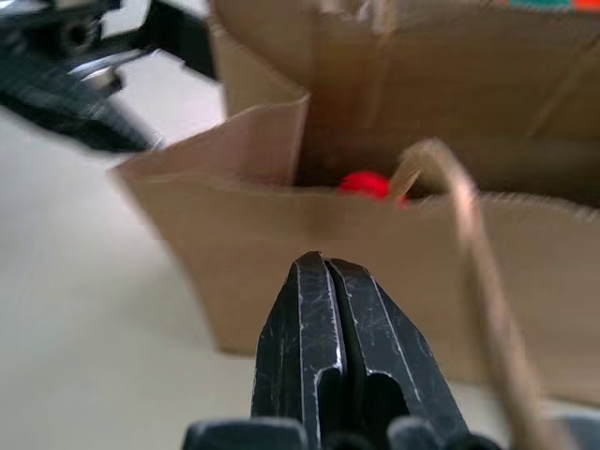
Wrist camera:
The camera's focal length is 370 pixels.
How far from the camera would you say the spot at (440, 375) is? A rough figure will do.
I'd say 6 centimeters.
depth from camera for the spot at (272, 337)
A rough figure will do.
7 centimeters, roughly.
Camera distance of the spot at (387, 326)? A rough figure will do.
Looks like 6 centimeters.
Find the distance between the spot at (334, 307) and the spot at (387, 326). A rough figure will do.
That's roughly 1 centimeter.
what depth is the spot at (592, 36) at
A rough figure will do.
The camera is 14 centimeters from the spot at (592, 36).
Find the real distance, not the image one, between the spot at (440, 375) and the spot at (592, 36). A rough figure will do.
Straight line: 16 centimeters.
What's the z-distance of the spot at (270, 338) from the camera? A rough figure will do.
I'd say 7 centimeters.
